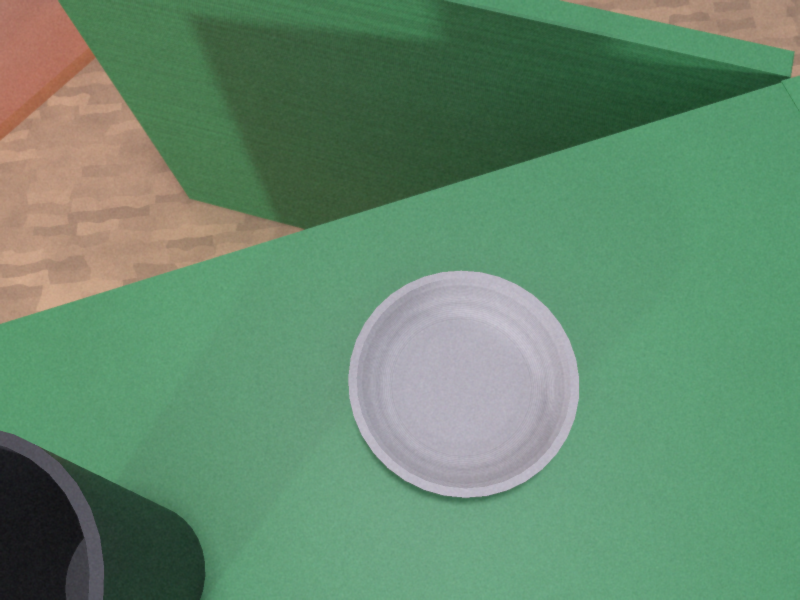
Question: Camera-wise, point x=80, y=55 or the bowl at x=463, y=384, which is closer?
Answer: The bowl at x=463, y=384

Question: Determine whether point x=218, y=518 is positioned farther from the camera than point x=533, y=0. Reply YES or NO.
Answer: NO

Question: Give me the depth of point x=651, y=116. I need it in cm.
Answer: 36.4 centimeters

Question: What's the length of the vector from the bowl at x=463, y=384 to point x=266, y=544 in cm?
Answer: 9.1 centimeters

